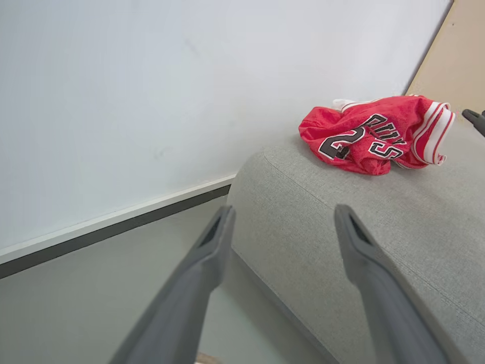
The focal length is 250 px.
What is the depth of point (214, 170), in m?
0.715
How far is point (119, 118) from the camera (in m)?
0.456
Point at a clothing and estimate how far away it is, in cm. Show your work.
Location: (379, 134)
Edges: (303, 140), (446, 132)
Size in the image = √((446 - 303)² + (140 - 132)²) = 143 px
Real size ≈ 21.7 cm
Distance = focal length × real size / size in the image = 250 × 21.7 / 143 = 37.9 cm
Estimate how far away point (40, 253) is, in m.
0.458
